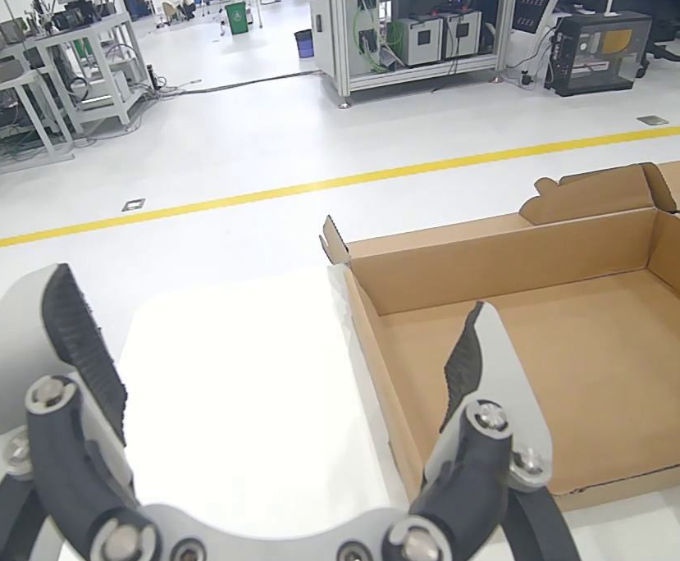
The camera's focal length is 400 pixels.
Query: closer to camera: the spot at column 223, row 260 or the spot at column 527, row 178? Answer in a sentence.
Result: It looks like the spot at column 223, row 260 is nearer.
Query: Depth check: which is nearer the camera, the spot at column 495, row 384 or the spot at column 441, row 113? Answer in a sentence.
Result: I'd say the spot at column 495, row 384.
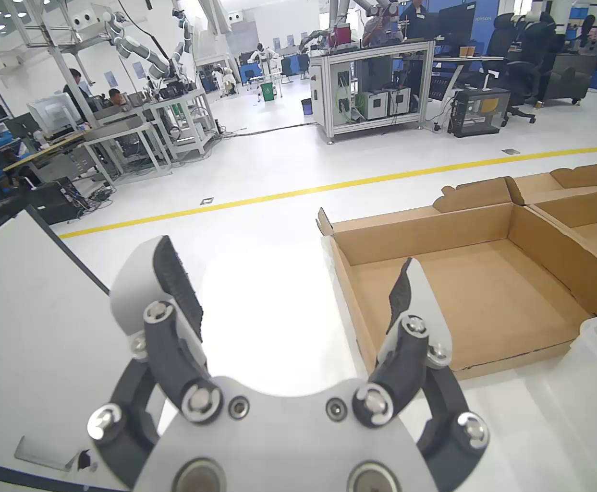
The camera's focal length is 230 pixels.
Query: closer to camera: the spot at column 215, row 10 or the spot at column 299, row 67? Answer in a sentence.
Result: It looks like the spot at column 215, row 10 is nearer.
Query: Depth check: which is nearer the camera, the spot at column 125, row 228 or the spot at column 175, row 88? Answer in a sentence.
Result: I'd say the spot at column 125, row 228.
